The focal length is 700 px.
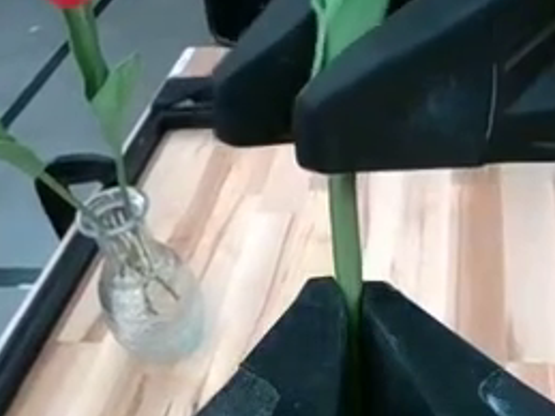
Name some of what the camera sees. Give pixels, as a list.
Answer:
- bare thin stem (346, 236)

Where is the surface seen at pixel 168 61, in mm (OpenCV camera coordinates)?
(-441, -594, 2804)

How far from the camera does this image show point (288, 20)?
0.122 m

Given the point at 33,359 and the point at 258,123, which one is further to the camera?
the point at 33,359

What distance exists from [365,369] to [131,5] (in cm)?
345.0

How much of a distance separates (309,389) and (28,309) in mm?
553

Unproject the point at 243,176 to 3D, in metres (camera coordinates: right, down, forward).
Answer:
(-0.034, -0.031, 0.692)

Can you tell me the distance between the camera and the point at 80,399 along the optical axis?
1.698 ft

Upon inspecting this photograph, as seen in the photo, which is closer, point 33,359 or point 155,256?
point 155,256

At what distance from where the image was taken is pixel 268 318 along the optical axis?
21.46 inches

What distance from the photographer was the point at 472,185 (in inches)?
24.32

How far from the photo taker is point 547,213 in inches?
22.62

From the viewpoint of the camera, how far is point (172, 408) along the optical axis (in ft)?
1.632

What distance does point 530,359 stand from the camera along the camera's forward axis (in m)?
0.474

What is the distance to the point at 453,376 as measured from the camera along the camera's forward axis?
0.073 meters

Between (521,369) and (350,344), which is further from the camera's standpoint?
(521,369)

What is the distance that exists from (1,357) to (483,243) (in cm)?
39.3

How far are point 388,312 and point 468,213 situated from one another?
1.712 feet
